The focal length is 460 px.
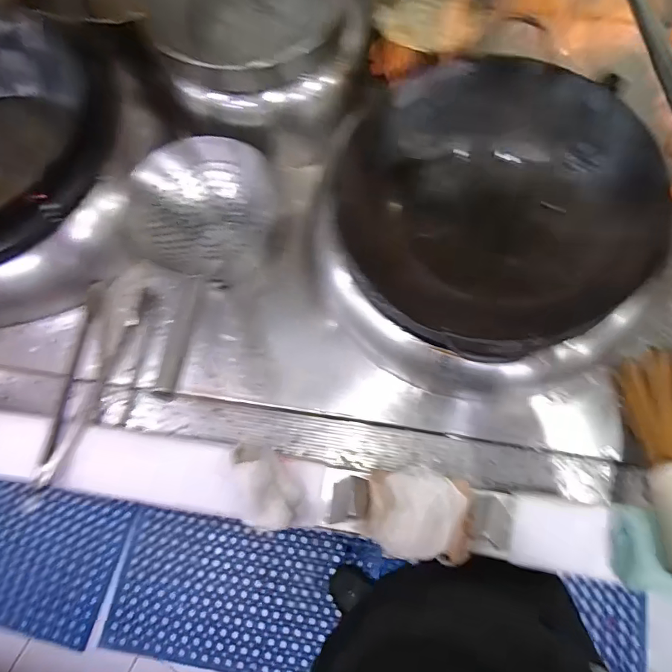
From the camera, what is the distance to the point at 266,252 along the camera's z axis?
0.808 m

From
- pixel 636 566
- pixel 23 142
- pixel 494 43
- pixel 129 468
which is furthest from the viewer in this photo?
pixel 23 142

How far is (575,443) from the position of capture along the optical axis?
66.5cm

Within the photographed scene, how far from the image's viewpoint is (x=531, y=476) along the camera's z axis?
2.104ft

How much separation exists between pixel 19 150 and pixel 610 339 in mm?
1019

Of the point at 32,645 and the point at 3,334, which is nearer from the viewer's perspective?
the point at 3,334

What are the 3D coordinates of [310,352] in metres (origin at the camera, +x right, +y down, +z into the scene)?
(-0.051, 0.044, 1.107)

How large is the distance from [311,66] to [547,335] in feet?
1.847

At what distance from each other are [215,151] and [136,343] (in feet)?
1.083

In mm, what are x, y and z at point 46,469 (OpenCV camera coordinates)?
(-400, 190, 687)

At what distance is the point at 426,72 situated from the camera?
2.269 ft

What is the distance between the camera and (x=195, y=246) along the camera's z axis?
0.783 meters

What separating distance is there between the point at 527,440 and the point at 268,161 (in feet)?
2.063

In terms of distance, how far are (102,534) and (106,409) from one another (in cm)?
89.8

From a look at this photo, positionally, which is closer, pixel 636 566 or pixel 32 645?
pixel 636 566

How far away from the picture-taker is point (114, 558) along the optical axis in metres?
1.428

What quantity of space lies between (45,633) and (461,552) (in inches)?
55.68

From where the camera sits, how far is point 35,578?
145.7 cm

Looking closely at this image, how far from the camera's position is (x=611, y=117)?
2.024 ft

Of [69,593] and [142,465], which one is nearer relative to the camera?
[142,465]

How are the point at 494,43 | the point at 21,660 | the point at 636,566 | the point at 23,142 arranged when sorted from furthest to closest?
the point at 21,660 > the point at 23,142 > the point at 494,43 > the point at 636,566

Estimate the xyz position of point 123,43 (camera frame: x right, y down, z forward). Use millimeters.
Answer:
(-356, -501, 867)

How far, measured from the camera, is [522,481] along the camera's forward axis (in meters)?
0.635
